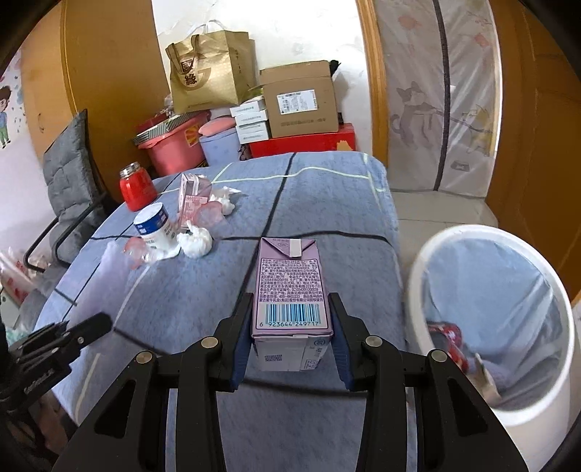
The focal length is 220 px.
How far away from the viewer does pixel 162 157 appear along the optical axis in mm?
749

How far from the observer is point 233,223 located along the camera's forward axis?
0.302 metres

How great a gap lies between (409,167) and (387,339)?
1.257 metres

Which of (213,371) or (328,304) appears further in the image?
(328,304)

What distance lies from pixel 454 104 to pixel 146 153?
1537 millimetres

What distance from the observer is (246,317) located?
0.323 feet

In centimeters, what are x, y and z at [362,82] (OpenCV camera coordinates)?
(28.8, -62.7, 66.5)

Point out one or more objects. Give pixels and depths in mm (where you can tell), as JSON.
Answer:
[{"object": "gold gift bag", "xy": [212, 69], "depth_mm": 553}, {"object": "cushioned chair", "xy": [68, 174]}, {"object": "cloth-covered desk", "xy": [319, 189], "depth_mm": 323}]

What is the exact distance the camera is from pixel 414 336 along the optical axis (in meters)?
0.145

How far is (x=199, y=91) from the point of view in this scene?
61.4cm

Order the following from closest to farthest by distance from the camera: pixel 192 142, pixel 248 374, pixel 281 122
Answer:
pixel 248 374
pixel 281 122
pixel 192 142

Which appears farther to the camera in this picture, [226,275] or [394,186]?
[394,186]

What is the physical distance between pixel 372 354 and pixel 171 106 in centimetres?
115.1

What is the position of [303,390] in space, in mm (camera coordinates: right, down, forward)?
(10, 100, 130)

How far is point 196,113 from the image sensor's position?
79.2cm

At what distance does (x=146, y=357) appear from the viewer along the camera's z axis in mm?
64

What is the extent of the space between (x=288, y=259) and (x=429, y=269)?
175 millimetres

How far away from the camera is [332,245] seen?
231 mm
